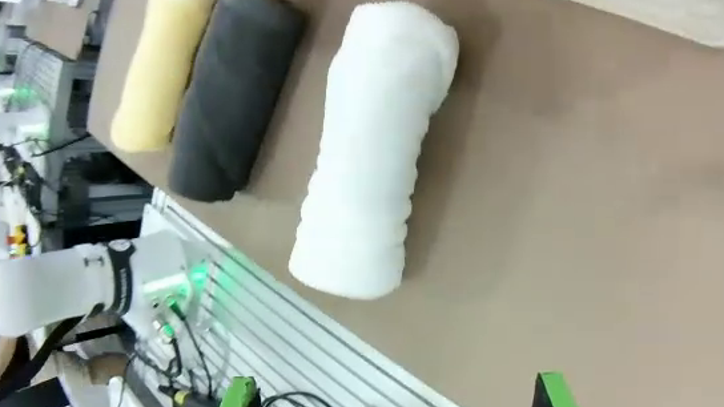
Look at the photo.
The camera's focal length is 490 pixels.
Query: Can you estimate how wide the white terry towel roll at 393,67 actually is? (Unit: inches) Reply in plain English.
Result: Looks like 2.7 inches.
